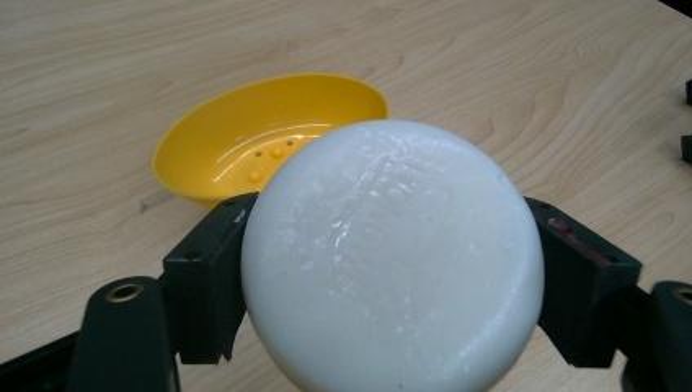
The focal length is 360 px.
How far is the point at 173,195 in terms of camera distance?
223 millimetres

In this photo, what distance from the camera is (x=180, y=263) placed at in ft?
0.214

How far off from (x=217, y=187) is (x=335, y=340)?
0.500 ft

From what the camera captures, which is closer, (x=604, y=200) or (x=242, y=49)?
(x=604, y=200)

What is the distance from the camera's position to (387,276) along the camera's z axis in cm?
6.9

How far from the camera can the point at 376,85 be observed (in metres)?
0.295

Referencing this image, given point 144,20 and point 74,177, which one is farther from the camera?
point 144,20

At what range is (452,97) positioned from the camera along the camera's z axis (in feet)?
0.971

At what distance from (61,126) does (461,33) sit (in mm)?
346

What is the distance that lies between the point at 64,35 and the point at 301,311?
1.180ft

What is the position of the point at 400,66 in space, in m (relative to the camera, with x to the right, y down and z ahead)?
(0.048, -0.115, 0.312)

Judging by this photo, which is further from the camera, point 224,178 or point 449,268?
point 224,178

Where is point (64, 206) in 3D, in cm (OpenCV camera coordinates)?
(-17.0, 0.6, 21.2)

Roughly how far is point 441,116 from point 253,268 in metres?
0.243

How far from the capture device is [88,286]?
0.618ft

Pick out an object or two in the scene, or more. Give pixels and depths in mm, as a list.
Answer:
- bowl [270, 136]: 217 mm

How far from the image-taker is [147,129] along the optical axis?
0.249 metres

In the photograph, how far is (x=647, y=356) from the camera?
61 mm
